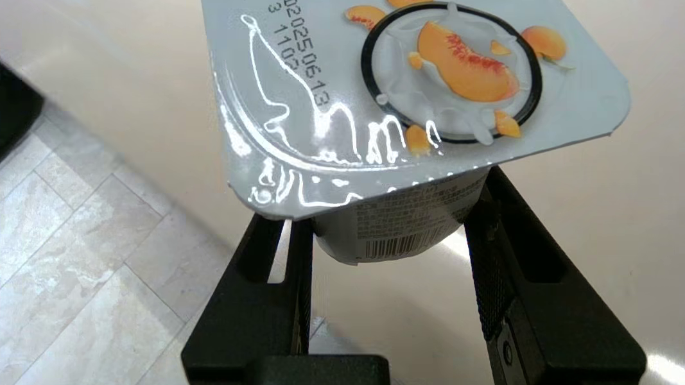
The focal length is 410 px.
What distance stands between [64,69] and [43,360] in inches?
52.16

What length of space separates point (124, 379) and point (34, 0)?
1113 mm

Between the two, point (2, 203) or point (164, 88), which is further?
point (2, 203)

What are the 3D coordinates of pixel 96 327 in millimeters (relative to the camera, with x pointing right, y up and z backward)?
(-769, -422, -1326)

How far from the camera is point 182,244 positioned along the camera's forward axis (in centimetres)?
136.5

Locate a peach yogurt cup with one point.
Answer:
(415, 68)

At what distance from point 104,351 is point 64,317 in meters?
0.219

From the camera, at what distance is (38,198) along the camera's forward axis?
163.0cm

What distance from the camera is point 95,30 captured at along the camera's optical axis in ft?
1.341

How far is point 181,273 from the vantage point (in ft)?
4.338

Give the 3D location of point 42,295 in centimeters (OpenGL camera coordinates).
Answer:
(-101.8, -34.9, -143.8)

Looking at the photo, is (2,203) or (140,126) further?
(2,203)

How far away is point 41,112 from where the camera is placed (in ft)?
6.004

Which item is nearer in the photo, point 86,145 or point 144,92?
point 144,92

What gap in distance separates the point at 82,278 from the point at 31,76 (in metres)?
1.239

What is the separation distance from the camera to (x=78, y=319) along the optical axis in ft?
4.456

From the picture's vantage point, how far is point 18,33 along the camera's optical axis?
0.440m

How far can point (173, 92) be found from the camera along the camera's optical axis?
339mm
